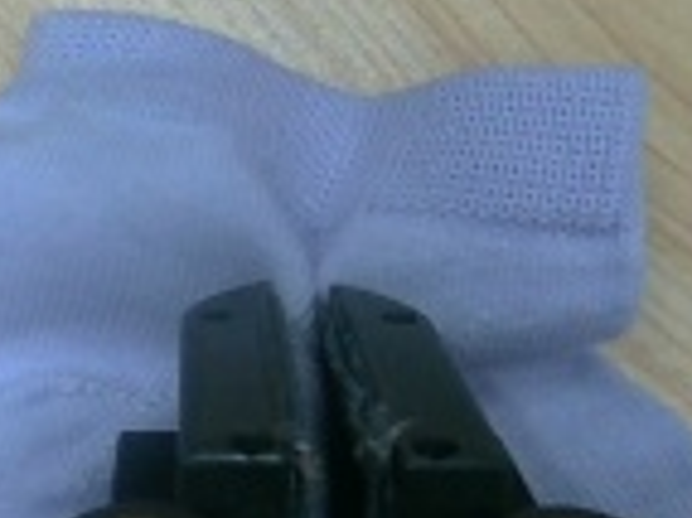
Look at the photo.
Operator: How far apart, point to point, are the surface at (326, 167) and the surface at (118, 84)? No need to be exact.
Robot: 2 cm.
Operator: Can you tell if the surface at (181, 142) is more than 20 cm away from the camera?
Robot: No.
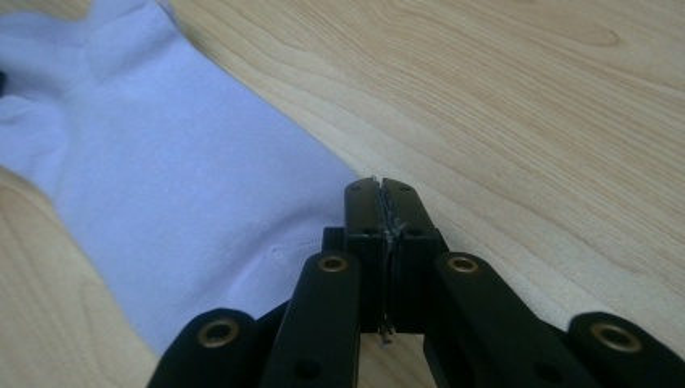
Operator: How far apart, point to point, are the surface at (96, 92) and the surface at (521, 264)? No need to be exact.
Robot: 17 cm.
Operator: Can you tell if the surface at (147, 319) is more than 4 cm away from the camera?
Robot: Yes.
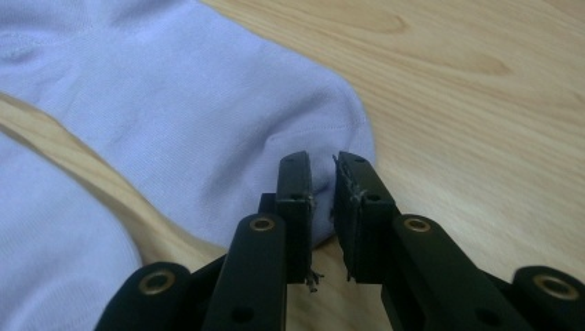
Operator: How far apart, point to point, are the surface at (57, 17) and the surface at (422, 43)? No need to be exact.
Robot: 17 cm.
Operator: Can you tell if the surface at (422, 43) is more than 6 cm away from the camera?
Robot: Yes.
